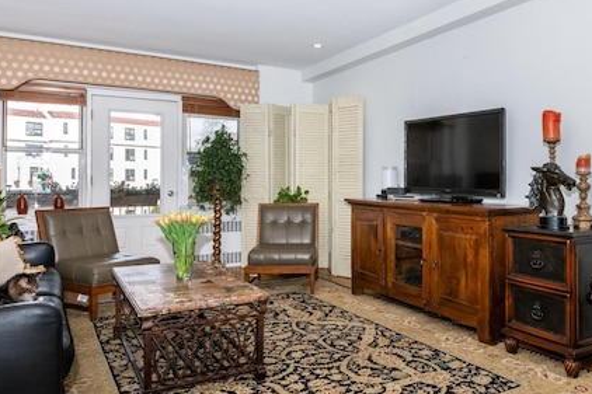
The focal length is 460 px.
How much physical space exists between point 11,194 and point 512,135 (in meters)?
5.06

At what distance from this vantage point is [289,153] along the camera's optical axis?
6.01 metres

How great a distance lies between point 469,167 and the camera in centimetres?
376

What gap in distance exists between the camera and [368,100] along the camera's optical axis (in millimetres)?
5450

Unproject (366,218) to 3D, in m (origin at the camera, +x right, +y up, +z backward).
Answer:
(0.68, -0.20, -4.38)

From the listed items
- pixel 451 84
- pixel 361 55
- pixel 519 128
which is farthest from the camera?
pixel 361 55

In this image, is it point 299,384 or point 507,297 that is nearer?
point 299,384

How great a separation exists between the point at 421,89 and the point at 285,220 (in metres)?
2.00

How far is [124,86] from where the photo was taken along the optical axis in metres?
5.38

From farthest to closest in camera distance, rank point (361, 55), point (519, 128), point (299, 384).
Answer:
point (361, 55) > point (519, 128) > point (299, 384)

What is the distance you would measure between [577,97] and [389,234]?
1783 millimetres

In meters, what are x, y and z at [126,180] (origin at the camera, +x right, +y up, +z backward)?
(-2.05, 0.20, -5.62)

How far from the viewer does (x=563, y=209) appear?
2859 mm

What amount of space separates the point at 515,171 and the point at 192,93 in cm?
386

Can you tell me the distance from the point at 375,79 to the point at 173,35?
7.46 ft

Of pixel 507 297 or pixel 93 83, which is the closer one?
pixel 507 297

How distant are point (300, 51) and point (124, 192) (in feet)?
8.93

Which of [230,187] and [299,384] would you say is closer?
[299,384]

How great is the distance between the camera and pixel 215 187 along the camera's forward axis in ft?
17.9

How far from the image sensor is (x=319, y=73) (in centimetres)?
603

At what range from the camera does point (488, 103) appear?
390 centimetres

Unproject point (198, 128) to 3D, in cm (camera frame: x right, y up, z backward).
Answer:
(-128, 90, -607)

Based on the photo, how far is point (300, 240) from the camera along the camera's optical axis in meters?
5.04
